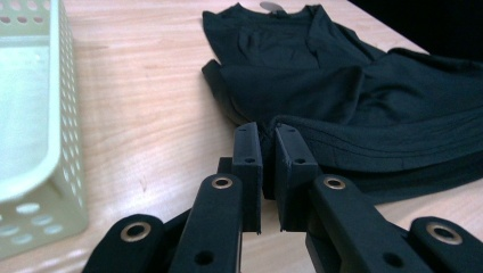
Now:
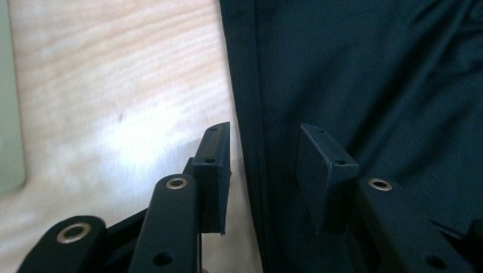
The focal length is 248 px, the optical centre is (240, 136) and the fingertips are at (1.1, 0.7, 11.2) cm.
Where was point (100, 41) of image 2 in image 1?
[134, 139]
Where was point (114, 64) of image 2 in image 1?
[142, 154]
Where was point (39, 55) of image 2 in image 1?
[95, 147]
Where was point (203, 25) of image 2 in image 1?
[198, 131]
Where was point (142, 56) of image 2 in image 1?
[160, 150]
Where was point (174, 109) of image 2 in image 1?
[178, 185]
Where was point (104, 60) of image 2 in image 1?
[136, 152]
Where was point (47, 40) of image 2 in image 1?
[101, 137]
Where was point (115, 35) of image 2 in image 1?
[143, 136]
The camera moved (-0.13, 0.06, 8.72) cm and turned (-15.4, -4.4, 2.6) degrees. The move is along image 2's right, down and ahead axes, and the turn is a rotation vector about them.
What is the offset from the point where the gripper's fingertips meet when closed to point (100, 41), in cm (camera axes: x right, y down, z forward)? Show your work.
Match in image 1: (134, 139)
Lens distortion: small
Corrected for the turn = (134, 139) rotated by (15.4, 4.4, -2.6) degrees = (152, 76)
Parallax in x = 152 − 100 = 52 px
Pixels from centre = 152 − 240 = -88 px
Depth = (focal length × move right − pixels from centre × move ahead) / parallax = (248 × (-0.13) − (-88) × 8.72) / 52 = (-32.24 − (-767.36)) / 52 = 735.12 / 52 = 14.1 cm
Right of the camera = (x − centre x) × depth / focal length = (100 − 240) × 14.1 / 248 = -8.0 cm
Down from the camera = (y − centre y) × depth / focal length = (41 − 136) × 14.1 / 248 = -5.4 cm
From the fingertips = (right, down, depth) − fingertips = (-8.0, -5.4, 14.1) − (1.1, 0.7, 11.2) = (-9.1, -6.1, 2.9) cm
If I closed now, would that point be between the fingertips? no
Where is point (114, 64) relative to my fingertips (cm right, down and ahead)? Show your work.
Match in image 1: (142, 154)
Lens distortion: small
Corrected for the turn = (142, 154) rotated by (15.4, 4.4, -2.6) degrees = (162, 91)
Parallax in x = 162 − 114 = 48 px
Pixels from centre = 162 − 240 = -78 px
Depth = (focal length × move right − pixels from centre × move ahead) / parallax = (248 × (-0.13) − (-78) × 8.72) / 48 = (-32.24 − (-680.16)) / 48 = 647.92 / 48 = 13.5 cm
Right of the camera = (x − centre x) × depth / focal length = (114 − 240) × 13.5 / 248 = -6.9 cm
Down from the camera = (y − centre y) × depth / focal length = (64 − 136) × 13.5 / 248 = -3.9 cm
From the fingertips = (right, down, depth) − fingertips = (-6.9, -3.9, 13.5) − (1.1, 0.7, 11.2) = (-8.0, -4.6, 2.3) cm
If I closed now, would that point be between the fingertips? no
